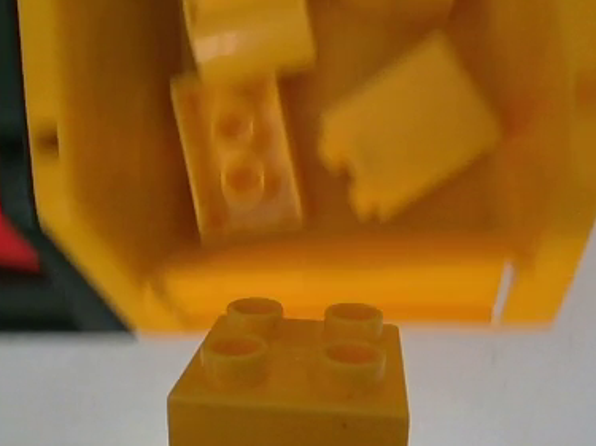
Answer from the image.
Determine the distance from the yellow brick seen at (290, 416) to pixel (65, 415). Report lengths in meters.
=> They're about 0.181 meters apart.
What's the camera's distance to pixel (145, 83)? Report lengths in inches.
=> 7.0 inches or so.
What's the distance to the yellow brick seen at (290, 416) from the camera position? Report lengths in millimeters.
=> That's 78 millimeters.
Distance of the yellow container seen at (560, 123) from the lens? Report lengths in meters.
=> Roughly 0.129 meters from the viewpoint.
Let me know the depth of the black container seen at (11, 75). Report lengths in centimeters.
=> The depth is 14.0 centimeters.
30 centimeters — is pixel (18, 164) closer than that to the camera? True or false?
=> true
